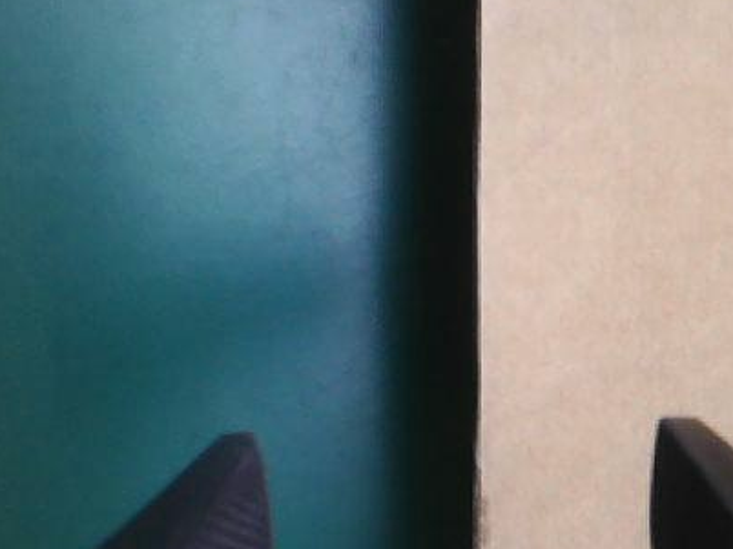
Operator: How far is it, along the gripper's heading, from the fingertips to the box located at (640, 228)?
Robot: Around 11.5cm to go.
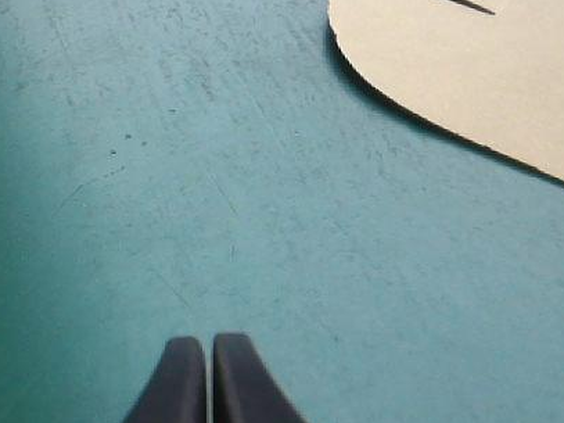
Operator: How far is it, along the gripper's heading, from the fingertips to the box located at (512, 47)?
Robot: Around 30.6cm to go.
